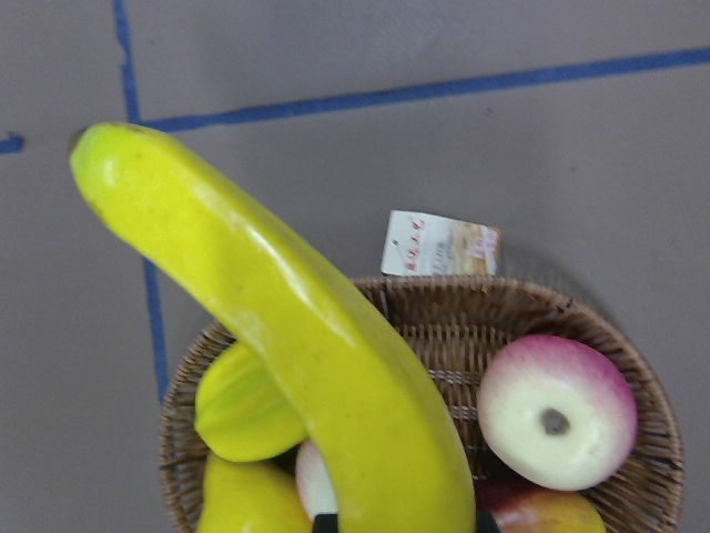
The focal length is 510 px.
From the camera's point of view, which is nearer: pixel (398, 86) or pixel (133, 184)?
Pixel (133, 184).
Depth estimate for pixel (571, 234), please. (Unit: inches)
13.0 inches.
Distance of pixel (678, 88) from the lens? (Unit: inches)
12.5 inches.
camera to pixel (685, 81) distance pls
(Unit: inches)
12.5 inches.
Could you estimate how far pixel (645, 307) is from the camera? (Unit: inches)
12.9 inches.
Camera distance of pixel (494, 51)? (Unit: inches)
13.0 inches.
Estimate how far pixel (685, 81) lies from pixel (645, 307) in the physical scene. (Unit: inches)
5.6 inches.
